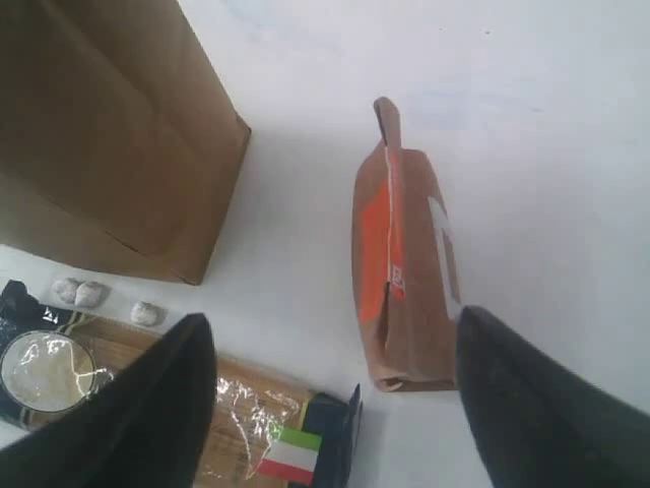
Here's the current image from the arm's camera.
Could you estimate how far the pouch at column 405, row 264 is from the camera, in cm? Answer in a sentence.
The range from the camera to the pouch at column 405, row 264 is 21.1 centimeters.
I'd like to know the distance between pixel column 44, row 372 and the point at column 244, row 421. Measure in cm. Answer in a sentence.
From pixel column 44, row 372 to the point at column 244, row 421 it is 15.0 centimeters.
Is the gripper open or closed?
The gripper is open, with a gap between its two fingers.
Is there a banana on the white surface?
No, there is no banana in view.
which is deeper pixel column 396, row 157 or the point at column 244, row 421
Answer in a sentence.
Looking at pixel column 396, row 157 and the point at column 244, row 421, the one further back is the point at column 244, row 421.
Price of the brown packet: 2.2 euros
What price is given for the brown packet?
2.2 euros
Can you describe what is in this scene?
A brown packet with an orange panel sits on a white surface between two dark, blurry gripper fingers. To the left are a large brown cardboard box or bag, a few small whitish lumps, and a shiny long package with a green, white and red flag design.
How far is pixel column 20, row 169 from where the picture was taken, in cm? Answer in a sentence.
From where the picture was taken, pixel column 20, row 169 is about 21.9 centimeters away.
